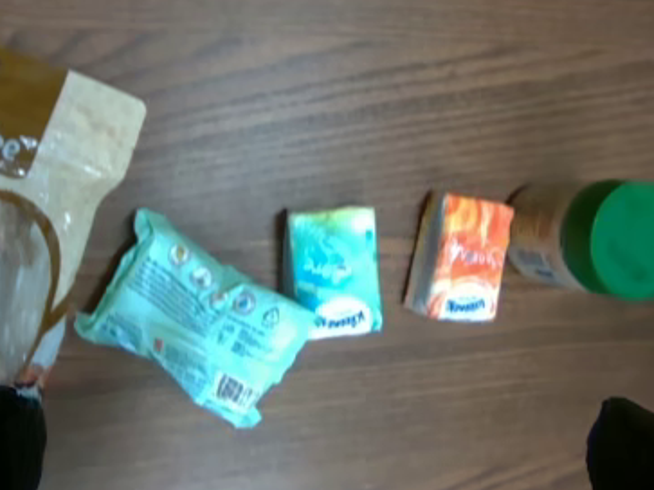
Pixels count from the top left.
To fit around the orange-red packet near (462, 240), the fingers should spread 55 mm.
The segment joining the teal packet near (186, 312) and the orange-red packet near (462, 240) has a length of 165 mm.
